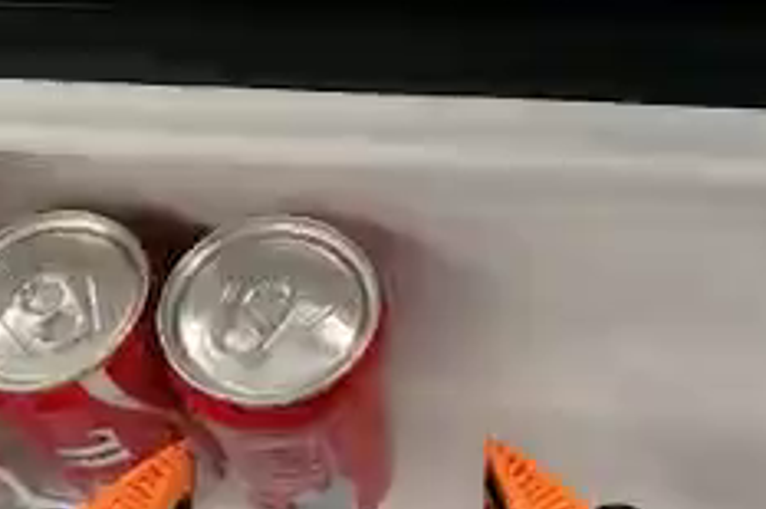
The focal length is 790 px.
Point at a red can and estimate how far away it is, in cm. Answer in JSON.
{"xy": [274, 310], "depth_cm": 19.1}
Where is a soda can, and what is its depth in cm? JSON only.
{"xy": [47, 310], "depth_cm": 19.6}
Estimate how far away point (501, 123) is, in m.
0.16
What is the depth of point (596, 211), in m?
0.19
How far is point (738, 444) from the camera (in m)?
0.24
